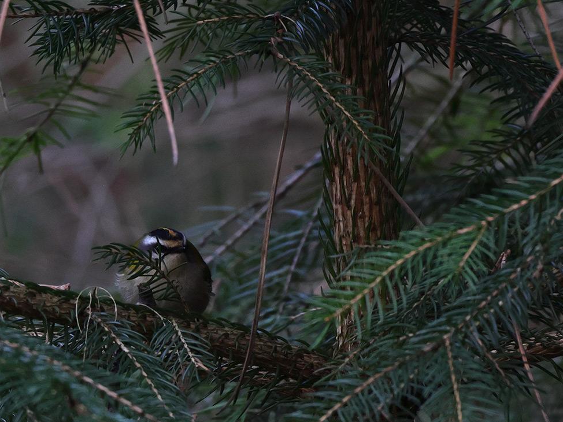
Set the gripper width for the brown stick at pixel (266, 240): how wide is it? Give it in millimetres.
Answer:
roughly 3 millimetres
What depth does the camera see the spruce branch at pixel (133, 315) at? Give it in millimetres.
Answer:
roughly 707 millimetres
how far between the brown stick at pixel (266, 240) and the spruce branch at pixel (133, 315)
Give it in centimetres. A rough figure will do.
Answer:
roughly 10 centimetres
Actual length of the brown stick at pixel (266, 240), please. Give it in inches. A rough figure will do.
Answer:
roughly 7 inches
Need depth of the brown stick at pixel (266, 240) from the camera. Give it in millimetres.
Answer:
roughly 665 millimetres
